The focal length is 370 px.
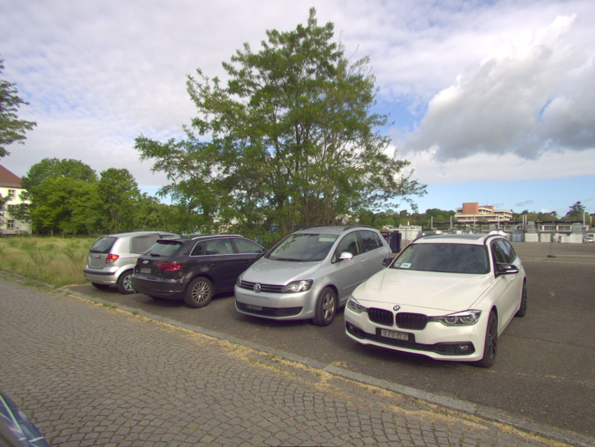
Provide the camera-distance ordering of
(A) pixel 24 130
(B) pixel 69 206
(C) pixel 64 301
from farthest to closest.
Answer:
(B) pixel 69 206 > (A) pixel 24 130 > (C) pixel 64 301

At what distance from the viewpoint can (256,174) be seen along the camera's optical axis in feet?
44.5

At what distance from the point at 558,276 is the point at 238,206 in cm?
1153

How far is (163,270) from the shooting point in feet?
23.5

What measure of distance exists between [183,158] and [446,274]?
1109 centimetres

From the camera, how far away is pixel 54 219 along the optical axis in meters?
66.9

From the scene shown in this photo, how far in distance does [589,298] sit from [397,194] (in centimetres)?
980

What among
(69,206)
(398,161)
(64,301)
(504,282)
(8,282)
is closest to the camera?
(504,282)

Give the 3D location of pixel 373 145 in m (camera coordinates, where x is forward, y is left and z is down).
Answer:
(20.22, -4.18, -4.12)

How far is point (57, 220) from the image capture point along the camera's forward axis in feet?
230

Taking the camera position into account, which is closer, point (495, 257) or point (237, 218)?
point (495, 257)

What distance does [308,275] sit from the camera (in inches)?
229

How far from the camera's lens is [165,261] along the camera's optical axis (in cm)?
711

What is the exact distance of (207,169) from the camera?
14.6 meters

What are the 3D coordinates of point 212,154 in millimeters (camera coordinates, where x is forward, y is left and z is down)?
(13276, 3026, -2397)

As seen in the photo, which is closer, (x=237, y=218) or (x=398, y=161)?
(x=237, y=218)

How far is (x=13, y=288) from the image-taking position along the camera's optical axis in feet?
34.6

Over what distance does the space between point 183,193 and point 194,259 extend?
5.70m

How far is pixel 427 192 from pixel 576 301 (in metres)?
9.68

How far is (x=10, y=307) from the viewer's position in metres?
7.71

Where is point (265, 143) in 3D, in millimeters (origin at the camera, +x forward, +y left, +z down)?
(13294, 1128, -2762)

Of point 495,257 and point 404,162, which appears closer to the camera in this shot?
point 495,257

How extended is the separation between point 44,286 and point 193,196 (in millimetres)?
5076
